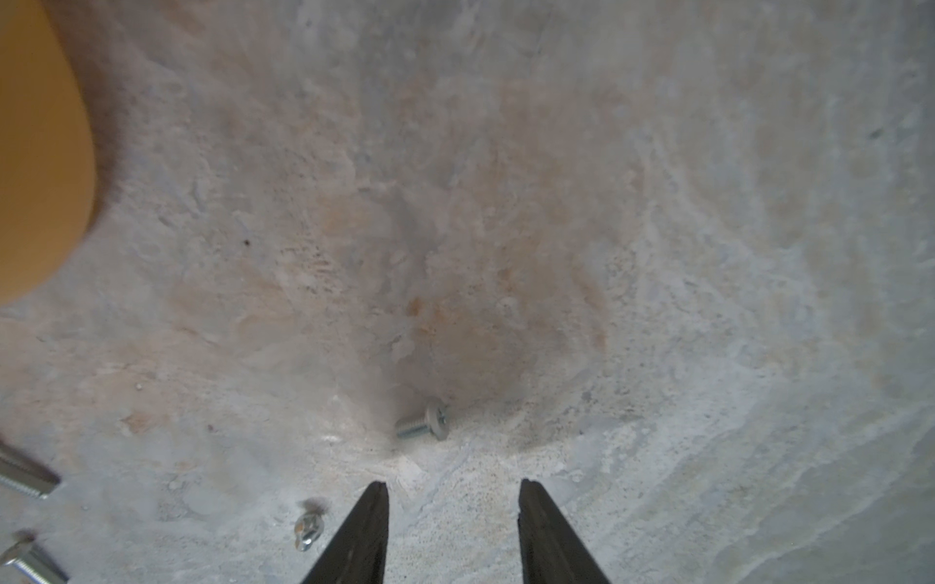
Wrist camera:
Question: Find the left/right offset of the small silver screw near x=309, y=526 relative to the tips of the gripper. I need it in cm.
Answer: left 5.2 centimeters

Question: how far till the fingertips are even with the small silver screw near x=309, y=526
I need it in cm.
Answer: 0.9 centimeters

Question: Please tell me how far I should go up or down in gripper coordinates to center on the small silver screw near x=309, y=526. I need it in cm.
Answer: down 2.9 centimeters

